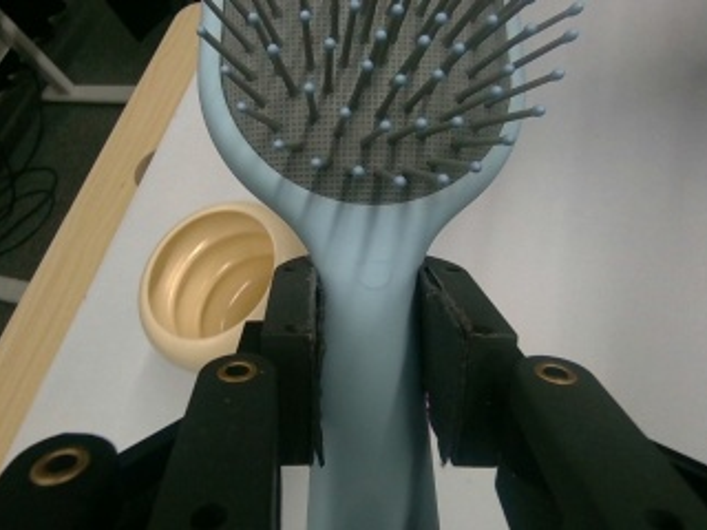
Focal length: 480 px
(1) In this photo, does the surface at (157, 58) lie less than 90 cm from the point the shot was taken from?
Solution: yes
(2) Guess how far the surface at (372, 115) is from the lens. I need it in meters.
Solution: That's 0.090 m.
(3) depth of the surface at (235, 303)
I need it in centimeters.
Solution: Looks like 32.3 cm.
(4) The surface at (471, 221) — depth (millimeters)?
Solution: 348 mm, roughly.
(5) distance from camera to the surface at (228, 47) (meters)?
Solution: The camera is 0.087 m from the surface at (228, 47).
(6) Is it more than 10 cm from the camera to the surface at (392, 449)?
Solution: no
